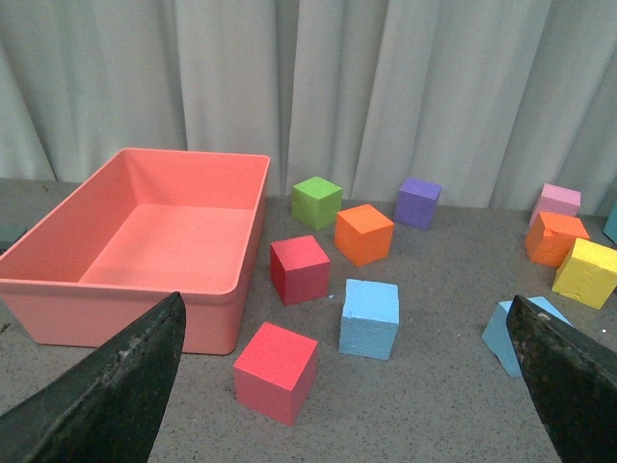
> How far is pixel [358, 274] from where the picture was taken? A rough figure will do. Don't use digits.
fifty-six centimetres
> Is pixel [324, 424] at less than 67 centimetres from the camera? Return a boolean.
true
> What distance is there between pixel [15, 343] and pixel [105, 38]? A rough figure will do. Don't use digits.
forty-six centimetres
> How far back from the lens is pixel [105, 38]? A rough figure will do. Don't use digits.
sixty centimetres
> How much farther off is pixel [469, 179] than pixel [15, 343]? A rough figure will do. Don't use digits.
twenty-nine centimetres
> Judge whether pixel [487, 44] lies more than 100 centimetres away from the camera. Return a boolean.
false
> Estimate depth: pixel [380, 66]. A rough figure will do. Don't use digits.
sixty-one centimetres
